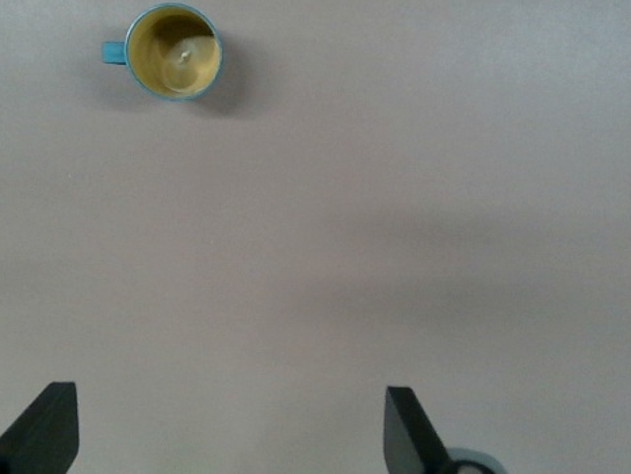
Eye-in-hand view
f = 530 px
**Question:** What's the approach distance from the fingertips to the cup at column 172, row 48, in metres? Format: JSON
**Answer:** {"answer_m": 0.398}

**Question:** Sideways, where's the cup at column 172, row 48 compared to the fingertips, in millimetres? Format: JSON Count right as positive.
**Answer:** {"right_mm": -86}

